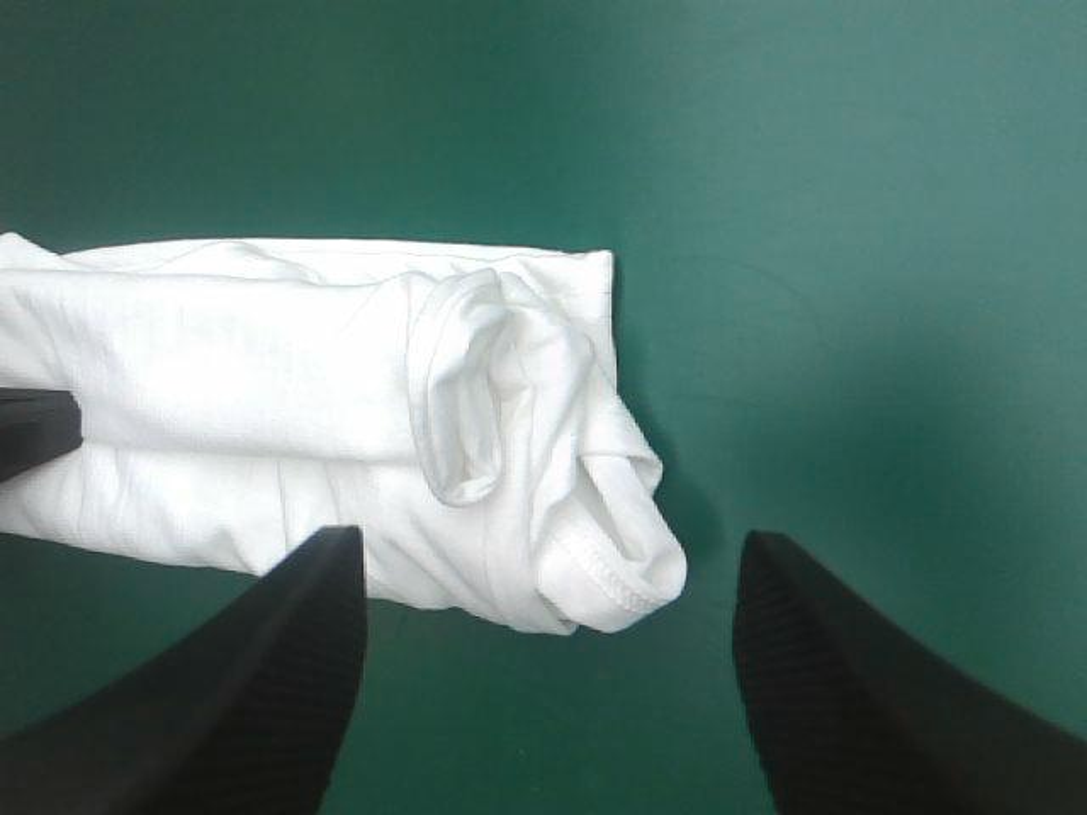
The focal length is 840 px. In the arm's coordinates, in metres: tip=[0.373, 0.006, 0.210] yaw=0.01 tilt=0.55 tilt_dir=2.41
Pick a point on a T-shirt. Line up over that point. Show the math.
T-shirt: pixel (510, 423)
Going straight down, the gripper lands at: (730, 482)
Gap right in the image ≈ -0.058 m
Gap up in the image ≈ 0.016 m
Image right, in the arm's axes = (cos(yaw), sin(yaw)) = (cos(0.01), sin(0.01)) = (1.000, 0.010)
Image up, in the arm's axes = (-sin(yaw), cos(yaw)) = (-0.010, 1.000)
Move = gap right × image right + gap up × image up = -0.058 × (1.000, 0.010) + 0.016 × (-0.010, 1.000) = (-0.058, 0.015) m
New position = tip + move = (0.373, 0.006) + (-0.058, 0.015) = (0.315, 0.021) m
Length of the move = √((-0.058)² + 0.015²) = 0.060 m
Lined up to begin with (within 0.02 m)? 0.060 ≥ 0.02, so no
